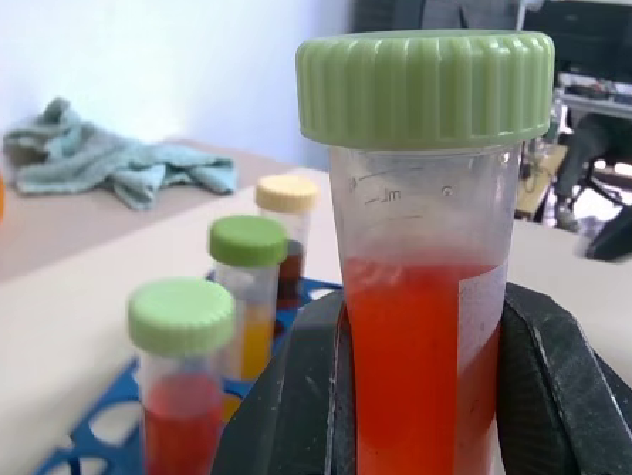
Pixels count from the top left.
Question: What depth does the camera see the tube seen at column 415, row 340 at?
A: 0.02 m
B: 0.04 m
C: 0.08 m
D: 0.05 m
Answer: C

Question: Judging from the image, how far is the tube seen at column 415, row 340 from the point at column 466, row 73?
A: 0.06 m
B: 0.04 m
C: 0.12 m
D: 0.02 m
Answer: B

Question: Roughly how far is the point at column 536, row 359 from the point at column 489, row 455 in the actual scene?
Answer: 0.03 m

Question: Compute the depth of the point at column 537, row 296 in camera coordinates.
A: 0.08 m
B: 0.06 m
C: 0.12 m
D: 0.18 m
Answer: A

